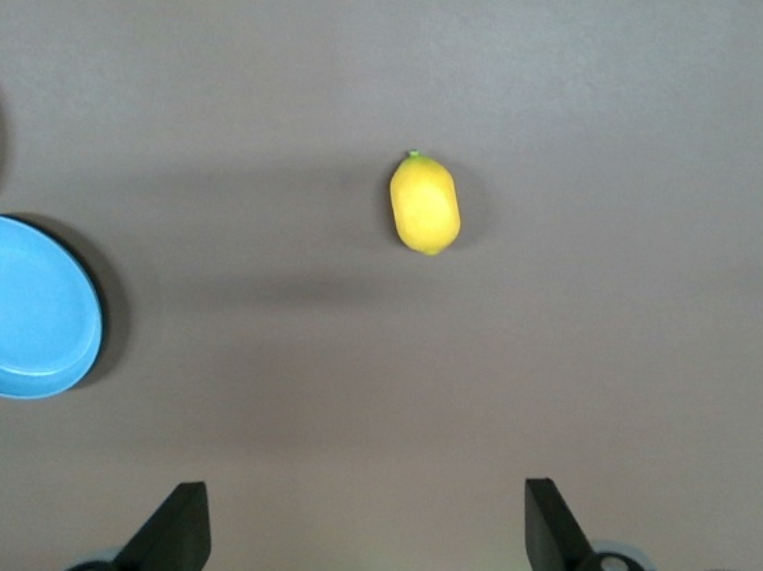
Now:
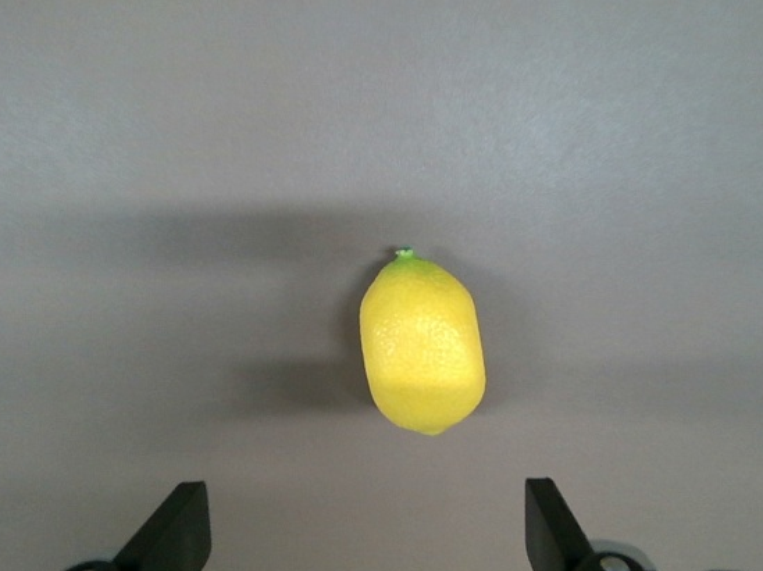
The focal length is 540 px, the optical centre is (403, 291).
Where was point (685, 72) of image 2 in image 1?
[572, 43]
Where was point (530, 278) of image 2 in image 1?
[486, 167]
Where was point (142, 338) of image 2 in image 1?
[260, 210]
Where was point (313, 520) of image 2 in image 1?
[362, 318]
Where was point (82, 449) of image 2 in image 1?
[224, 280]
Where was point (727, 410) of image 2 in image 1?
[603, 243]
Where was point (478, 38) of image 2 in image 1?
[453, 25]
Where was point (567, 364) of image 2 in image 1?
[509, 218]
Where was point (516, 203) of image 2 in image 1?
[476, 122]
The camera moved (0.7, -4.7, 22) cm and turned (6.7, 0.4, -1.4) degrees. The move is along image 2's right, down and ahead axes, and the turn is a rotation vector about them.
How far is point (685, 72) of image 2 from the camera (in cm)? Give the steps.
Same point in image 1: (572, 43)
Lens distortion: small
With the camera's turn undone = (572, 43) rotated by (-6.7, -0.4, 1.4) degrees = (565, 120)
Parallax in x = 565 - 685 = -120 px
Pixels from centre = 565 - 403 = 162 px
Depth = (focal length × move right - pixels from centre × move ahead) / parallax = (540 × 0.7 - 162 × 22) / (-120) = (378 - 3564) / (-120) = -3186 / (-120) = 26.6 cm
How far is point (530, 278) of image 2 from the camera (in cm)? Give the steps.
Same point in image 1: (486, 167)
Lens distortion: small
With the camera's turn undone = (486, 167) rotated by (-6.7, -0.4, 1.4) degrees = (483, 234)
Parallax in x = 483 - 530 = -47 px
Pixels from centre = 483 - 403 = 80 px
Depth = (focal length × move right - pixels from centre × move ahead) / parallax = (540 × 0.7 - 80 × 22) / (-47) = (378 - 1760) / (-47) = -1382 / (-47) = 29.4 cm
